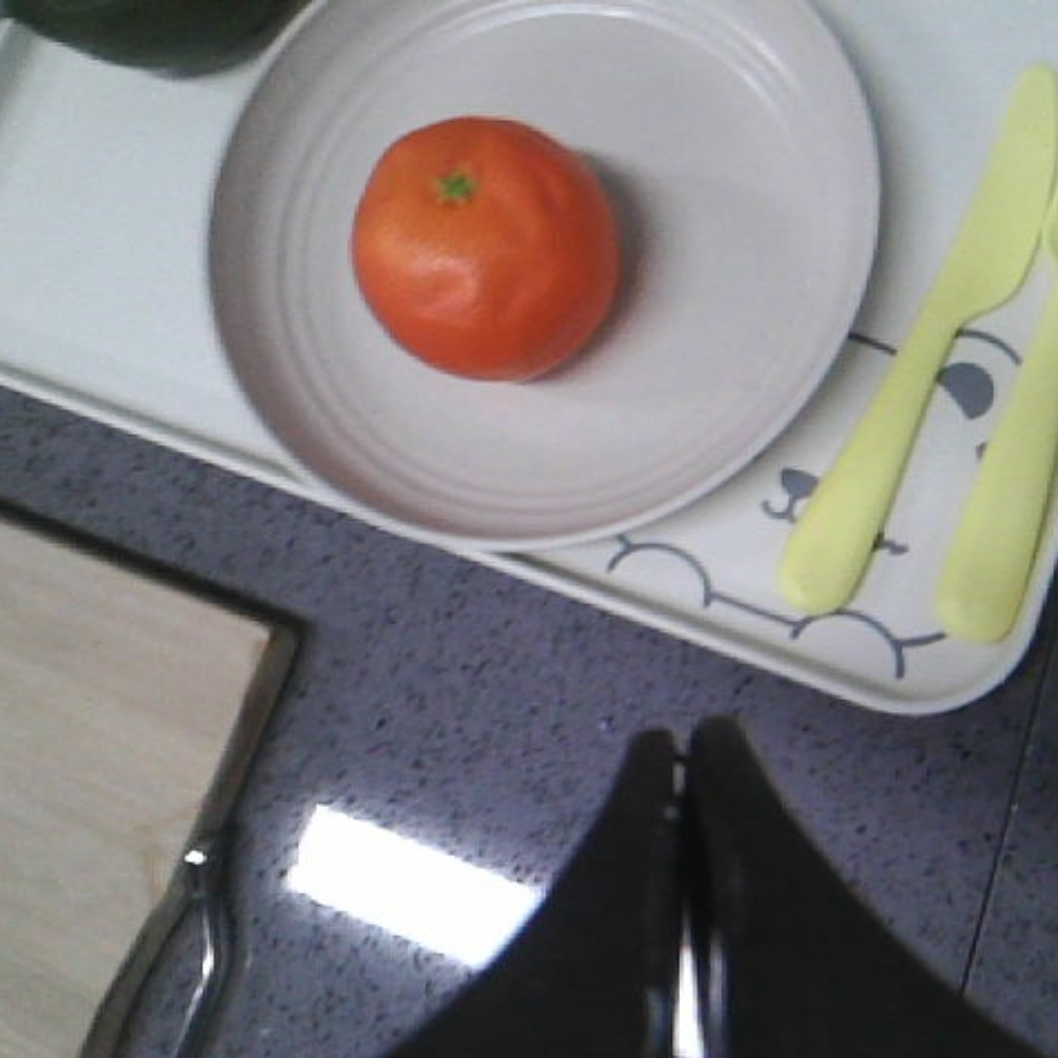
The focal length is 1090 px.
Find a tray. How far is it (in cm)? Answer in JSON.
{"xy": [94, 154], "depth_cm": 37.2}
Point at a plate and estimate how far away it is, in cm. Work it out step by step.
Location: (718, 112)
Edges: (210, 275), (867, 275)
Size in pixels = 867 - 210 = 657 px
Physical size ≈ 19.2 cm
Distance from the camera = focal length * physical size / size in pixels = 1090 * 19.2 / 657 = 31.9 cm
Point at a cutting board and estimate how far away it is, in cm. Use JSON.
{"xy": [119, 678], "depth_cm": 31.7}
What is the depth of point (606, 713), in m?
0.31
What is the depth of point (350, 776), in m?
0.32
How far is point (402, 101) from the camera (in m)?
0.35
